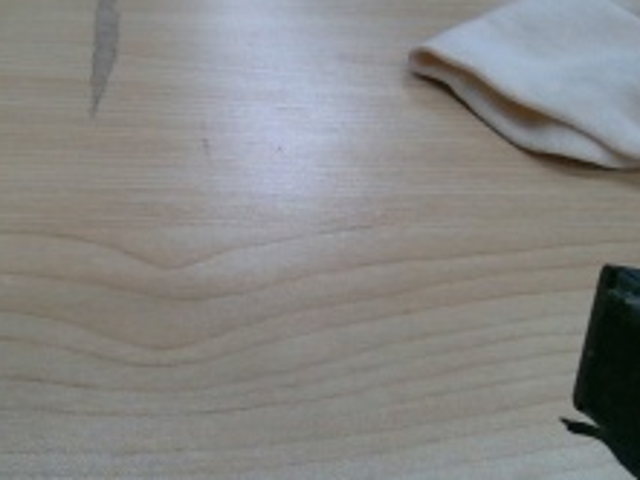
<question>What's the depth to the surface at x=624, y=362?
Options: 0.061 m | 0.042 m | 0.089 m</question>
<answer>0.089 m</answer>
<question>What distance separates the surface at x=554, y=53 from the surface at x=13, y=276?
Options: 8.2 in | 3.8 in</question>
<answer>8.2 in</answer>
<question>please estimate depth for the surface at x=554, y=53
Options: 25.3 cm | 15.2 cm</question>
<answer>25.3 cm</answer>
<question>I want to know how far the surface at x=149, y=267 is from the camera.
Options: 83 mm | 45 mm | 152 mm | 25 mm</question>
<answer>152 mm</answer>
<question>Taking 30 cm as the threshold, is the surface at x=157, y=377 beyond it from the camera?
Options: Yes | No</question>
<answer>No</answer>
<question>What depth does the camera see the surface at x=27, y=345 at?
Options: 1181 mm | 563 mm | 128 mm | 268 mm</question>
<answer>128 mm</answer>
